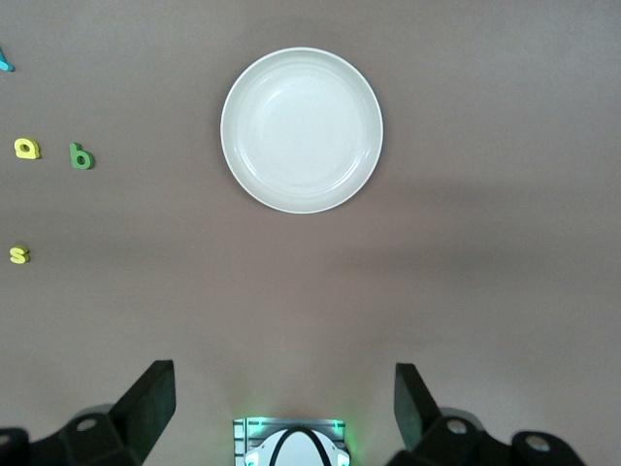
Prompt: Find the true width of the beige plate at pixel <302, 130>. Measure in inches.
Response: 7.8

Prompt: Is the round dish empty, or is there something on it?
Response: The round dish is empty.

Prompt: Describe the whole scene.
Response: A round plate rests on a plain greyish-brown surface, with a few small colourful letter shapes off to the left. Two dark gripper fingers reach in from the bottom corners, and between them at the bottom edge is a white and black device with a greenish glow.

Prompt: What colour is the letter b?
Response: The letter b is green.

